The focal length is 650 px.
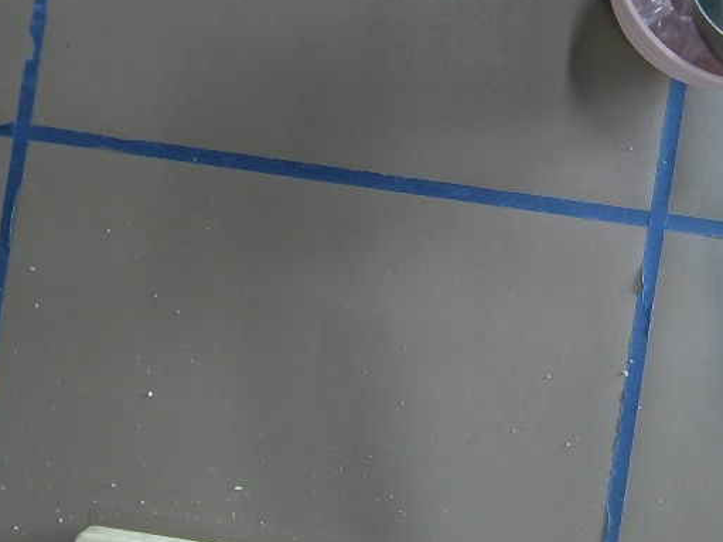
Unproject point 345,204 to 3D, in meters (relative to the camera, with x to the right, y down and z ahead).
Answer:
(-0.010, -0.041, 0.407)

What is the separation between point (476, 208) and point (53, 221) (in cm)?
26.6

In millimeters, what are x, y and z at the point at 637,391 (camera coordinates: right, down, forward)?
(169, 74, 393)

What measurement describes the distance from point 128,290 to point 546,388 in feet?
0.878

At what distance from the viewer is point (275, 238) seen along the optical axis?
41.1 cm

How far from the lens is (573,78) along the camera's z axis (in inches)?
15.50

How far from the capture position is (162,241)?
41.7 cm

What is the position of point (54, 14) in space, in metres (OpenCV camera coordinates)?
(-0.194, -0.162, 0.422)

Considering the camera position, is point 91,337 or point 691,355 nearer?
point 691,355

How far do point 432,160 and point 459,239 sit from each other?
0.052m

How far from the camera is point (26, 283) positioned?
42.5 centimetres

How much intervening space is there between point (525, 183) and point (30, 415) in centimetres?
34.3

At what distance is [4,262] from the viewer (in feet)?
1.399

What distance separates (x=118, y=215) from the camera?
0.419m

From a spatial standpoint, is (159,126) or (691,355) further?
(159,126)

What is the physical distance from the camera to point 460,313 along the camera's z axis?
0.402 meters

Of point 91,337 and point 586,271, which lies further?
point 91,337

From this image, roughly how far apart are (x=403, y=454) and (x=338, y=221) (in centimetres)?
15.0

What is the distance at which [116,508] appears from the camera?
1.384 feet

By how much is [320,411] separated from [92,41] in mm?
273

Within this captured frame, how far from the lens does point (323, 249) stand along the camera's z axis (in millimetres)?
408
